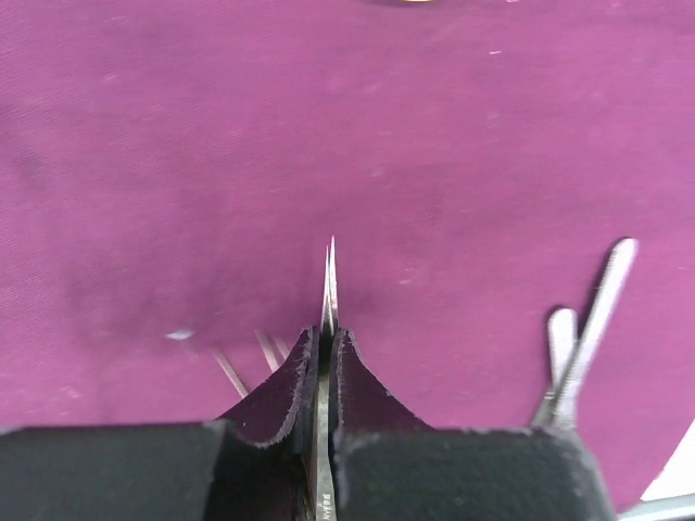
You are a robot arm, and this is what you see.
1. When you look at this picture and think about how far things are from the camera, which would you say is nearer, point (646, 466) or point (475, 392)?
point (475, 392)
2. What's the range from the camera to point (631, 251) in centimeters?
16.8
3. distance camera point (622, 102)
I need it in centimeters.
13.6
4. What's the depth of point (616, 33) in this frame in centimeters?
12.5
5. From where this photo was taken, how far away is point (518, 68) in centimeters?
12.4
